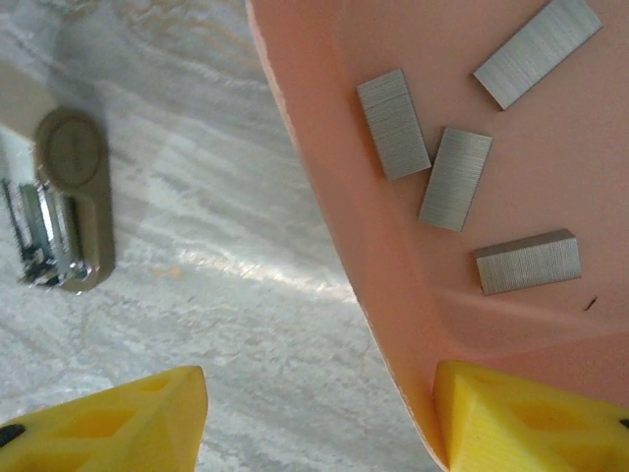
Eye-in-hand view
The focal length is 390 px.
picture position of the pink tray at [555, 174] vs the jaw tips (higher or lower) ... higher
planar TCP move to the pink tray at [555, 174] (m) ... right: 0.063 and up: 0.043
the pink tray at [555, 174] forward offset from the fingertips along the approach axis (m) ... 0.030
